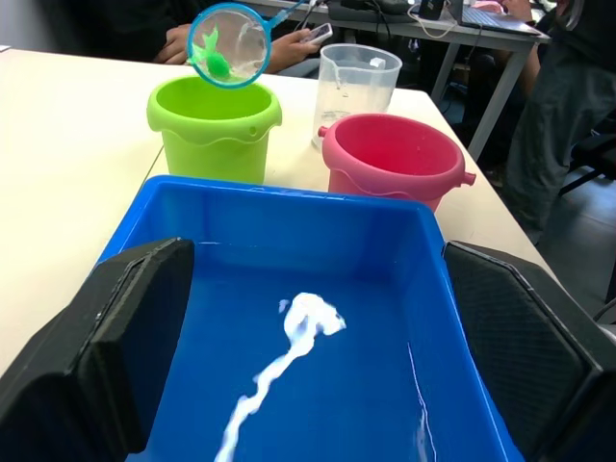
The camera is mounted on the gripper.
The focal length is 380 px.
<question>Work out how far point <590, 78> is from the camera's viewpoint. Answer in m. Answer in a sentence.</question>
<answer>It's about 0.937 meters away.</answer>
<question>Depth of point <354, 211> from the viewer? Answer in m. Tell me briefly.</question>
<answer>0.245 meters from the camera.</answer>
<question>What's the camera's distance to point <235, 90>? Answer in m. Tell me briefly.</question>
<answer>Around 0.353 meters.</answer>
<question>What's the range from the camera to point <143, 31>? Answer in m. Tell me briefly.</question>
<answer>0.847 meters or so.</answer>
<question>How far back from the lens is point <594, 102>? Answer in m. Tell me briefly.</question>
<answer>About 0.964 meters from the camera.</answer>
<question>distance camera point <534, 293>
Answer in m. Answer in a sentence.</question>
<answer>Point <534, 293> sits about 0.066 meters away.</answer>
